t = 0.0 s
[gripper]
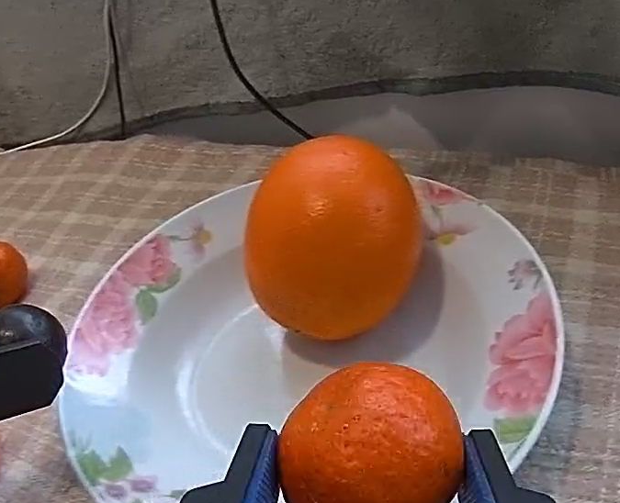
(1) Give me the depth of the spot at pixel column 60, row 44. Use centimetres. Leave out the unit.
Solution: 39.4
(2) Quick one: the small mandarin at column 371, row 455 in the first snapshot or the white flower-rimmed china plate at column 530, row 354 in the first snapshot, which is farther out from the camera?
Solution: white flower-rimmed china plate
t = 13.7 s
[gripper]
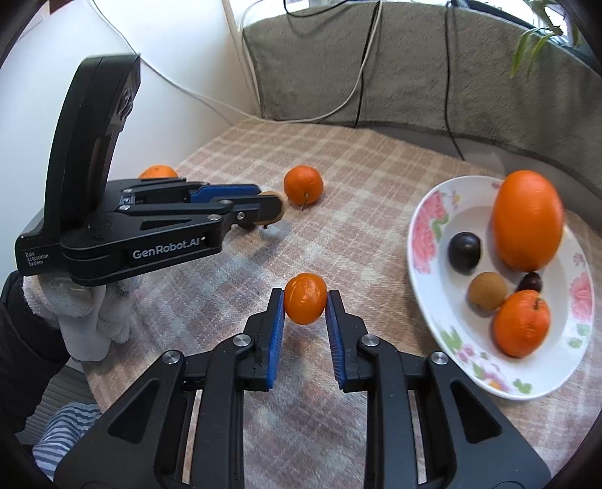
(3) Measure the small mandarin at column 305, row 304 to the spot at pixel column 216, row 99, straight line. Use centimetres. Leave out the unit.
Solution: 40.0
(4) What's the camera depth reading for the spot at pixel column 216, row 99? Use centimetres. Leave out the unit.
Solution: 34.5
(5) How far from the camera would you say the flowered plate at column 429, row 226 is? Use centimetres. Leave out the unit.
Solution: 14.3
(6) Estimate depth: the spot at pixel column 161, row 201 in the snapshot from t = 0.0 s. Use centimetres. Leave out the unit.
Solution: 33.2
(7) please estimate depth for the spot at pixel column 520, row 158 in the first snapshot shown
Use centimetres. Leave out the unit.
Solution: 30.0
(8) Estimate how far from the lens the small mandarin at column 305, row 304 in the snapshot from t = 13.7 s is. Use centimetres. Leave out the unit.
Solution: 11.0
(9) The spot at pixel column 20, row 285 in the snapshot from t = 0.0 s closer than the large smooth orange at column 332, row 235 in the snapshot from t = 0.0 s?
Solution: no
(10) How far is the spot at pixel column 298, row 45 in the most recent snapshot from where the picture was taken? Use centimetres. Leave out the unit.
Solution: 25.9
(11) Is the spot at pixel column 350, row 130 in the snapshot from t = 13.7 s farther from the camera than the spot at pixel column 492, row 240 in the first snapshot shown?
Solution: yes
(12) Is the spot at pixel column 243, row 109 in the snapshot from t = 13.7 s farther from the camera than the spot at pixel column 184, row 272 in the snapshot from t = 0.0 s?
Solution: yes
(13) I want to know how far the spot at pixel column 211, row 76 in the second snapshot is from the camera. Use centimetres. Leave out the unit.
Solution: 31.4
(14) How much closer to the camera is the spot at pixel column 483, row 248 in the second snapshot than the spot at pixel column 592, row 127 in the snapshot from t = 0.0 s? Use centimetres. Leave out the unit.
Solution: 15.1
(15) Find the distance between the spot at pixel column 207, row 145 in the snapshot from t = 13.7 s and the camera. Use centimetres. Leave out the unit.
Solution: 36.6
